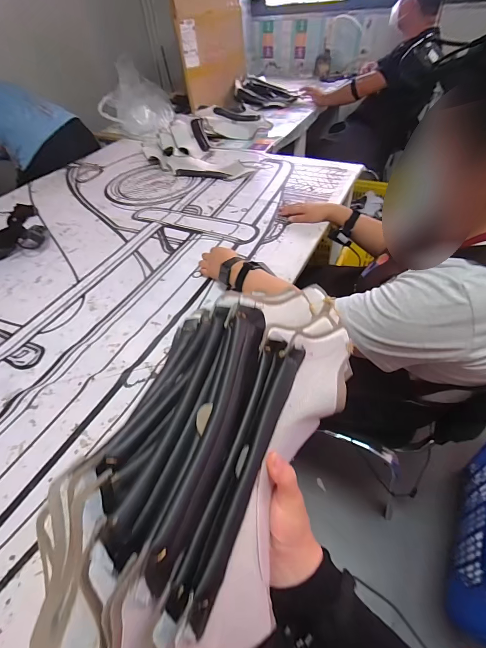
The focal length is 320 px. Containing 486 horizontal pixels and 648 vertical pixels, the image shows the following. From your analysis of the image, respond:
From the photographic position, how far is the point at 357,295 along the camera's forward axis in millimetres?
587

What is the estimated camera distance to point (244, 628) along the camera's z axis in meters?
0.266

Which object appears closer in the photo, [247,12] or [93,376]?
[93,376]

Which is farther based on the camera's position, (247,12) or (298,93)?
(247,12)

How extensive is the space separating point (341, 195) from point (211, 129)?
78.7 cm

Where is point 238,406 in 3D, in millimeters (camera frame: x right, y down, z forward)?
(-4, 73, 279)

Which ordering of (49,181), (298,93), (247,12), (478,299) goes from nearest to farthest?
(478,299) < (49,181) < (298,93) < (247,12)

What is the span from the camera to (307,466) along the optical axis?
1.535m

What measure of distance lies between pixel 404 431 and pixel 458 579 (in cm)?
49.4

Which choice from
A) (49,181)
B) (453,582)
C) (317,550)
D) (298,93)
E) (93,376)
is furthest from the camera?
(298,93)

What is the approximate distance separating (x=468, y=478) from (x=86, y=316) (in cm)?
118.6

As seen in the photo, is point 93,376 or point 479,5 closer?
point 93,376

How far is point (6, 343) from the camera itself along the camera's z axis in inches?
27.04

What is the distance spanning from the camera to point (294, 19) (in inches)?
77.15

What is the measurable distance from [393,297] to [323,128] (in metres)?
2.029

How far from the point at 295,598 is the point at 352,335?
0.392 m

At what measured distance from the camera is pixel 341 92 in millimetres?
1668

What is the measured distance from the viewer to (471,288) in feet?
1.512

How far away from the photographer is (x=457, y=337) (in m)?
0.485

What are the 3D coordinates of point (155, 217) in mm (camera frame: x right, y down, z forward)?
(-281, -340, 1011)

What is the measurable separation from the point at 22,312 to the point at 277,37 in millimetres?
2392

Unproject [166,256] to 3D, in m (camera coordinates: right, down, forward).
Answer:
(-0.211, -0.185, 0.868)

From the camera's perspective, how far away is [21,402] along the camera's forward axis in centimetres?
57.8
